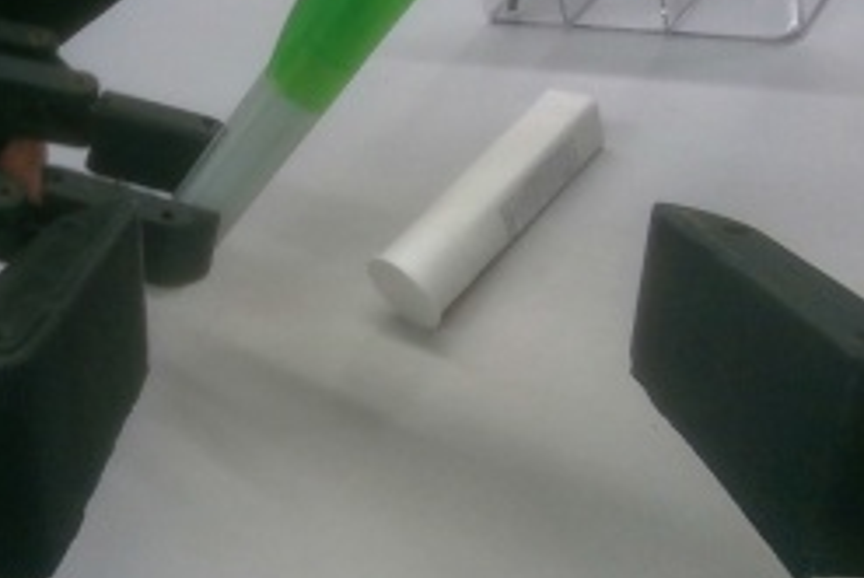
In this image, is the white stick-shaped block narrower than 5 centimetres? -> Yes.
Please estimate how far the white stick-shaped block at (x=491, y=204) lies from the highlighter at (x=334, y=22). Say it as you would aloud. -> Ten centimetres.
how long the white stick-shaped block is? Say it as you would aloud. -> Nine centimetres.
